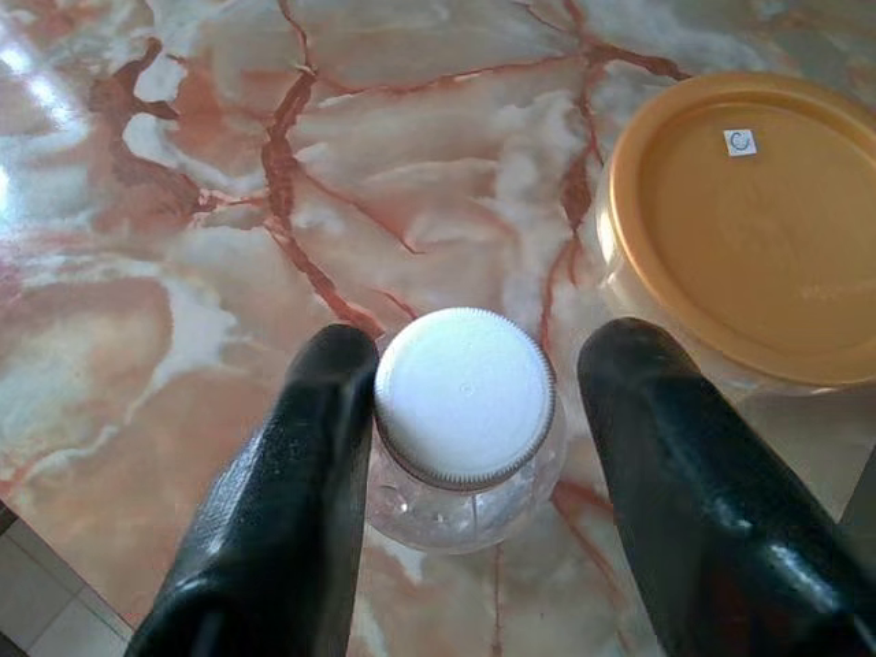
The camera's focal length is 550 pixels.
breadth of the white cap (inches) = 1.2
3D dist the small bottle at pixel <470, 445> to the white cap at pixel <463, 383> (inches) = 0.4
